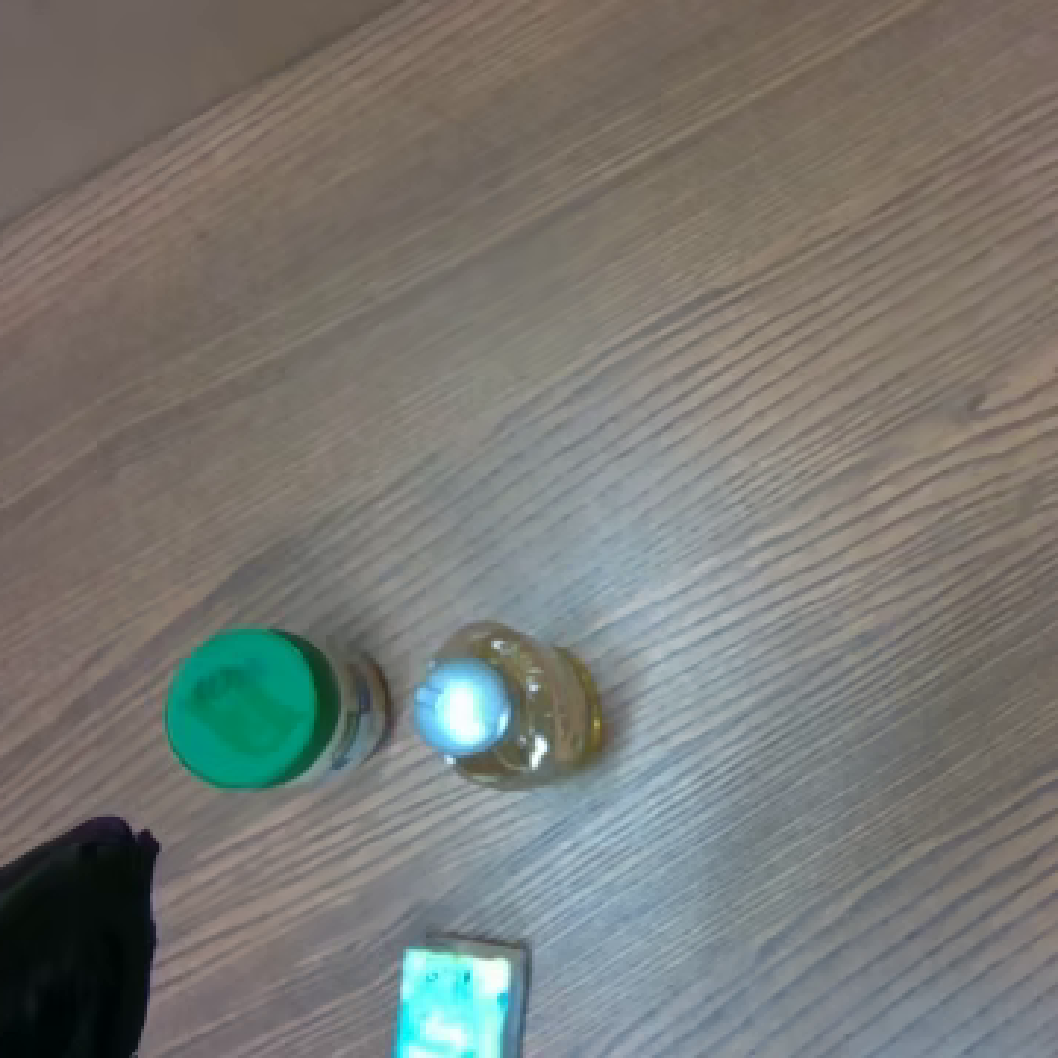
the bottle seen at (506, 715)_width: 6.0 centimeters
